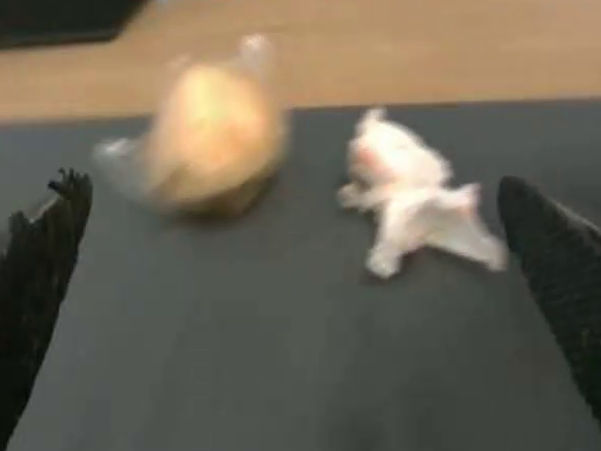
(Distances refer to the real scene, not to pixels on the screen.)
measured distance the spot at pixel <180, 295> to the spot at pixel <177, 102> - 83 mm
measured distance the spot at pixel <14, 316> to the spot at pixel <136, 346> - 171 mm
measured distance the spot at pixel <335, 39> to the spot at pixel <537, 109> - 202 mm
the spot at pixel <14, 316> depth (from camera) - 88 mm
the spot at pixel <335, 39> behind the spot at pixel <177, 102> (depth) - 200 mm
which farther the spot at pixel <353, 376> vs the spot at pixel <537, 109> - The spot at pixel <537, 109>
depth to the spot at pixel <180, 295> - 269 mm
